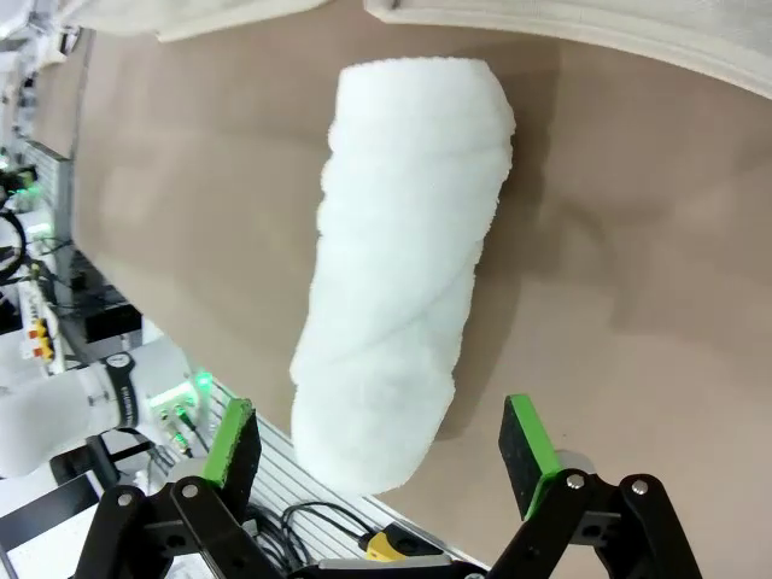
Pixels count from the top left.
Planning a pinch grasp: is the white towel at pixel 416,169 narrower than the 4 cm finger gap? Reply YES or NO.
NO.
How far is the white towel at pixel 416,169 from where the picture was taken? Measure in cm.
15.4 cm.
